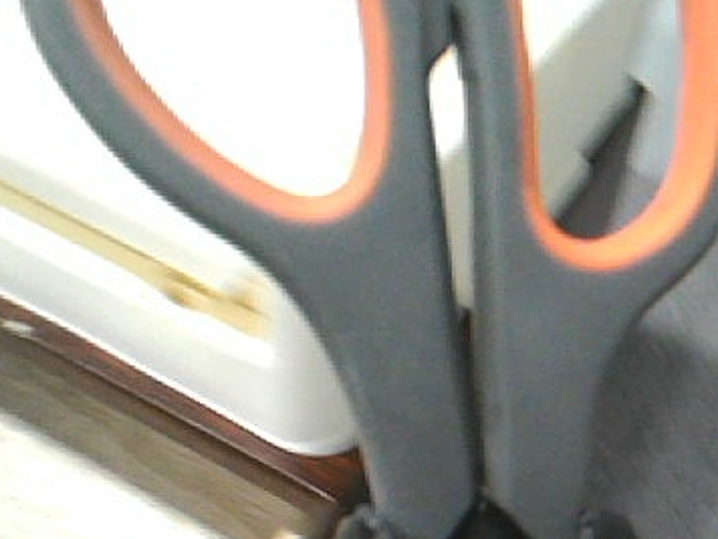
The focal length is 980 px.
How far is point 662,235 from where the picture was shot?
0.11 m

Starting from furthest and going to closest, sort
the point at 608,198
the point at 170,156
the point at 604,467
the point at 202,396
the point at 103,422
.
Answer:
the point at 604,467 → the point at 608,198 → the point at 103,422 → the point at 202,396 → the point at 170,156

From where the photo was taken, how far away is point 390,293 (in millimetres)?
104

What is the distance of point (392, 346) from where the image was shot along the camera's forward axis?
105 mm

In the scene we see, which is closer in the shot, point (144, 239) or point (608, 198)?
point (144, 239)

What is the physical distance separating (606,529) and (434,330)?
2.7 centimetres

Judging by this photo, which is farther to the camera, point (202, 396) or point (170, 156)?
point (202, 396)

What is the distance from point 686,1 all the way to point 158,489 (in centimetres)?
27.3

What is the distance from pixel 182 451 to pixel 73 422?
4.0 centimetres

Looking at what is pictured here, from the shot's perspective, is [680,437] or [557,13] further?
[680,437]

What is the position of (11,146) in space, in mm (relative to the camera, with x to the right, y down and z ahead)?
(-84, -30, 256)

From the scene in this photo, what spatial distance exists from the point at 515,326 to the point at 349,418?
15.6cm

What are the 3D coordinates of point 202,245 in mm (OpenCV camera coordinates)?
(-36, -5, 237)

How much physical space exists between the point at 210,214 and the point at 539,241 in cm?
3.4

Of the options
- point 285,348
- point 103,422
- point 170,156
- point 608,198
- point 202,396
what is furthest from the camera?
point 608,198

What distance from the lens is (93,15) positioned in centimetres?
10.4

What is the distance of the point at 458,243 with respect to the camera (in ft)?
0.62

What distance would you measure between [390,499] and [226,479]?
24.4 centimetres

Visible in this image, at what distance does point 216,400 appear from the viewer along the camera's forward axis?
0.878 feet

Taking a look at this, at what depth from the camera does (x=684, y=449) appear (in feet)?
1.77

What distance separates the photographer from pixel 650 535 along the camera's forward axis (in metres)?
0.49

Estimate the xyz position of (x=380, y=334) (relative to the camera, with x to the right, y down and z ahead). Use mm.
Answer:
(2, 7, 105)

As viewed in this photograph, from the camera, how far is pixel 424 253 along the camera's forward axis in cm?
10.4
